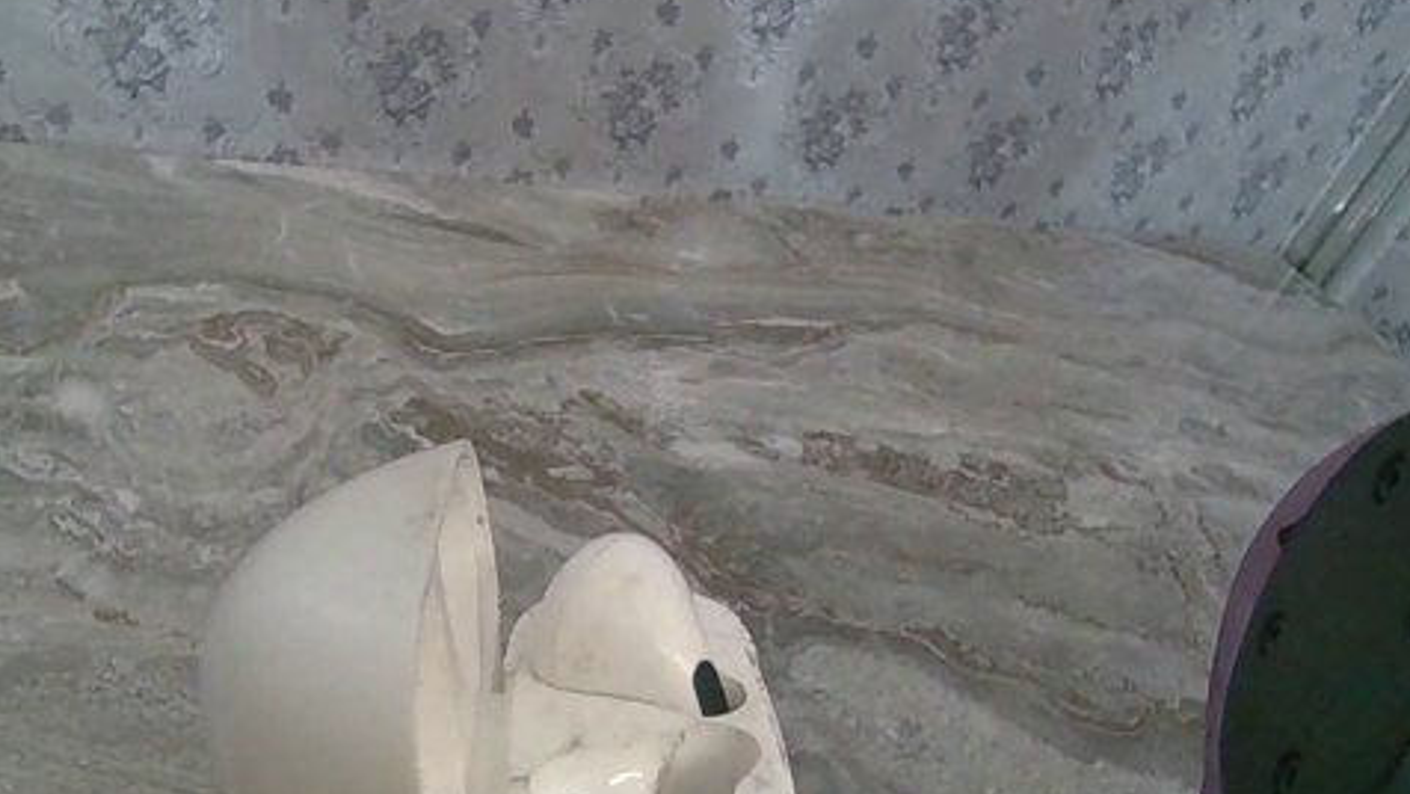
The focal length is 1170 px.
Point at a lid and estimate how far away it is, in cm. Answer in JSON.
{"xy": [353, 635], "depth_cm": 7.0}
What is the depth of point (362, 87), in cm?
51.5
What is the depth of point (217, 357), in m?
0.397
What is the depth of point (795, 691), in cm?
35.8
